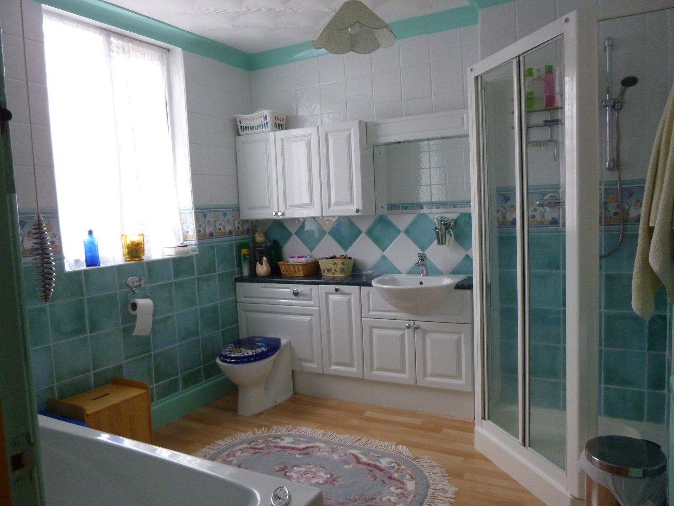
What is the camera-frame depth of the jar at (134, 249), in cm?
289.3
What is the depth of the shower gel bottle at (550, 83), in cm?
249.8
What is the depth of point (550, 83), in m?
2.477
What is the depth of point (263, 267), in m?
3.427
